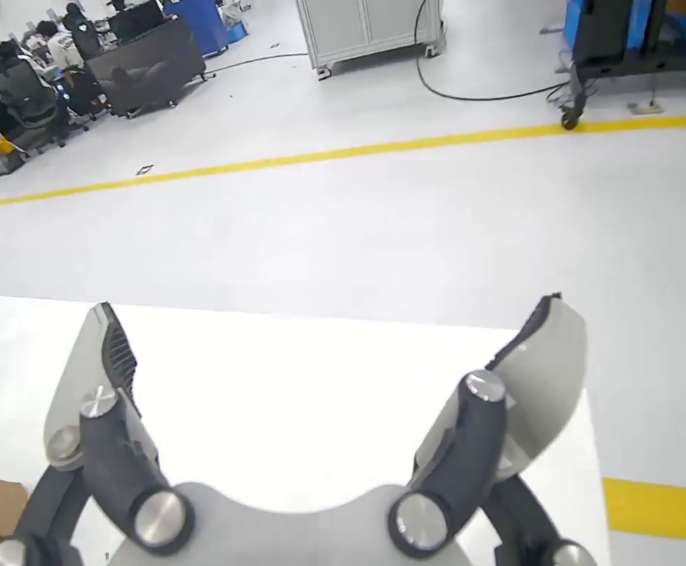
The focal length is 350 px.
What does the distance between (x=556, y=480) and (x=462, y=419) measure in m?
0.241

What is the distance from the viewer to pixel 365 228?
4.643ft

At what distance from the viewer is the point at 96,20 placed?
2.587 m

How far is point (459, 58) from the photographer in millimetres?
2381

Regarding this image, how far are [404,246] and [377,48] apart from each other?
200.2 cm

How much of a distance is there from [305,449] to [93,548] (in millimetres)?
212

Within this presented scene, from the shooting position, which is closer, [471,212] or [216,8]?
[471,212]

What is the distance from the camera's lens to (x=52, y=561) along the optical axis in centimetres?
5.8

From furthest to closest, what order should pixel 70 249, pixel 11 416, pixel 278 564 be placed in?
pixel 70 249
pixel 11 416
pixel 278 564

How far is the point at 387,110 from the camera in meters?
2.076

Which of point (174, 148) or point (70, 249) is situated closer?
point (70, 249)

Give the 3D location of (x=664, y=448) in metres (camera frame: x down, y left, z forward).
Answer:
(0.349, -0.681, 0.732)

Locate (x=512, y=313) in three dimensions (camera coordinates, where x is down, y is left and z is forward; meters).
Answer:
(0.087, -0.480, 1.023)

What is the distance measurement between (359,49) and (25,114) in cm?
288.0

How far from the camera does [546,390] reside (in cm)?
8.5

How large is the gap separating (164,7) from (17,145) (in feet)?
6.266

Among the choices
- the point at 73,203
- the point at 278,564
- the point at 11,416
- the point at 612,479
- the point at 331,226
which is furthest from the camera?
the point at 73,203

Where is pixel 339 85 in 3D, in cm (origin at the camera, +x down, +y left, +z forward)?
(-146.3, 3.3, 251.1)

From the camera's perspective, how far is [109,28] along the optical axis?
8.377ft

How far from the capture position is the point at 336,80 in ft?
8.564

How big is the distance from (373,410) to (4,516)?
346 mm

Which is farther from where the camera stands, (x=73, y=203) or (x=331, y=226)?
(x=73, y=203)

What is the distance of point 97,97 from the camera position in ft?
10.423
